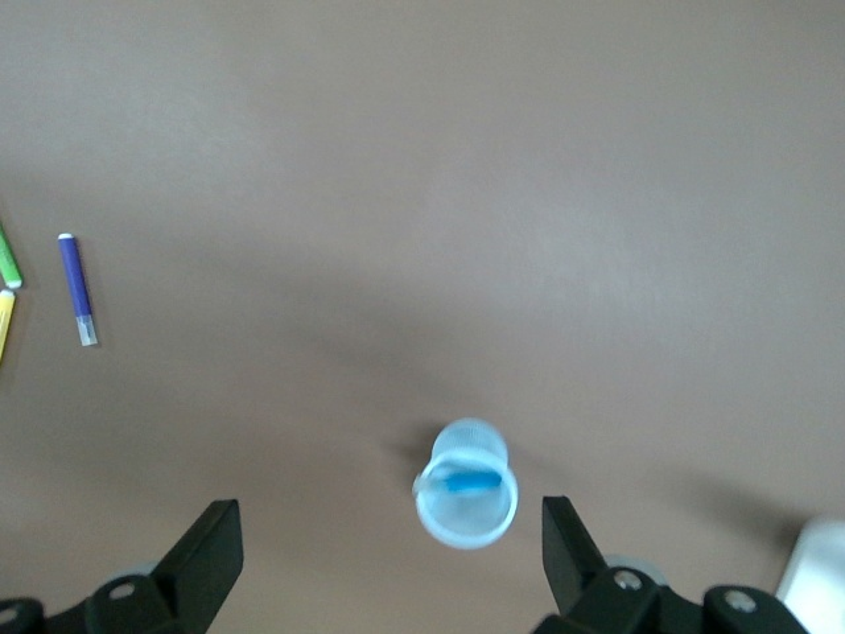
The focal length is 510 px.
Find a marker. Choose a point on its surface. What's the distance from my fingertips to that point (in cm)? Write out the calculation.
Where the fingertips would meet: pixel (392, 505), depth ≈ 16.4 cm
Marker: pixel (69, 250), depth ≈ 58.9 cm
Forward = object depth − fingertip depth = 58.9 − 16.4 = 42.5 cm
Right of the fingertips ≈ -40.4 cm
Down from the fingertips ≈ -14.0 cm
Distance = √(forward² + right² + down²) = √(42.5² + (-40.4)² + (-14.0)²) = 60.3 cm
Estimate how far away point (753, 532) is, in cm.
51.7
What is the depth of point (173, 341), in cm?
59.2
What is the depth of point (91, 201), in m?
0.592
